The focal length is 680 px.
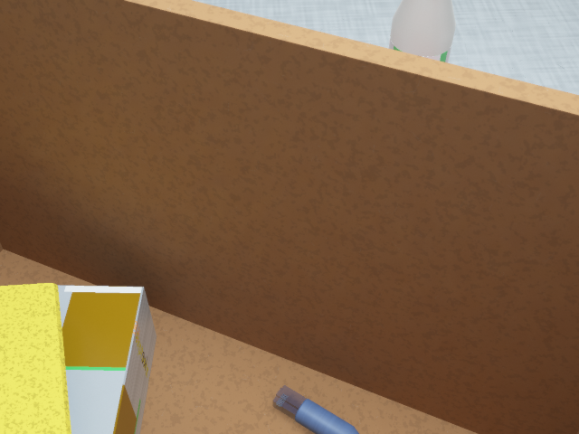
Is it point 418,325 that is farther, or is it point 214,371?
point 214,371

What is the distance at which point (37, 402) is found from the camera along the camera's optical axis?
0.285 metres

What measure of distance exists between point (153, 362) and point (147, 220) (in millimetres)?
93

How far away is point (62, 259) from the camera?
0.428m

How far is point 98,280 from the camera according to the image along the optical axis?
42.9 cm

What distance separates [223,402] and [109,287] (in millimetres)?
91

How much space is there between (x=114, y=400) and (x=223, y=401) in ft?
0.244

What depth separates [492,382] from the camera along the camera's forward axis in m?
0.331

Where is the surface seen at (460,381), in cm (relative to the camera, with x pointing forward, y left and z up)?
(34.2, -8.5, -8.2)

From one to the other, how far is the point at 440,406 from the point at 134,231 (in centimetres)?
18.9

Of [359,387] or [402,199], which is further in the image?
[359,387]

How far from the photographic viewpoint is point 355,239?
0.299 meters

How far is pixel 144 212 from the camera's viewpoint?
35.3 centimetres

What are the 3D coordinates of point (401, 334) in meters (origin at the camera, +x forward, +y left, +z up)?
(0.335, -0.055, -0.058)

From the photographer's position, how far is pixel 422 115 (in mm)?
237

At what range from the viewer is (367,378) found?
0.378 m

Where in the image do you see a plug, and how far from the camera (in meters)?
(310, 413), 0.365 meters

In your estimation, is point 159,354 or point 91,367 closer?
point 91,367
